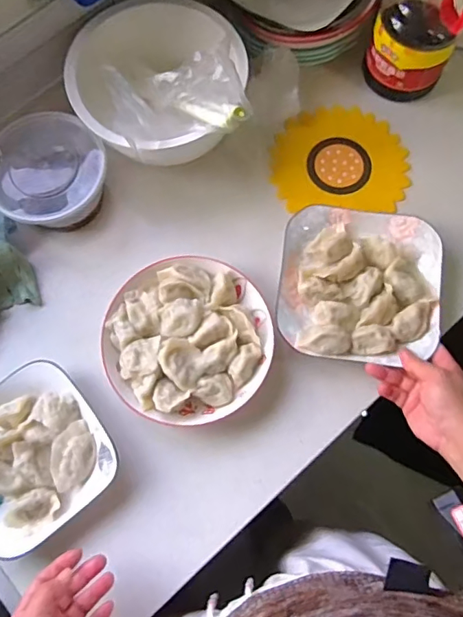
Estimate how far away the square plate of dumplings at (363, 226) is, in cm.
60.1
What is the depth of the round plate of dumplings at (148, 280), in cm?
58.9
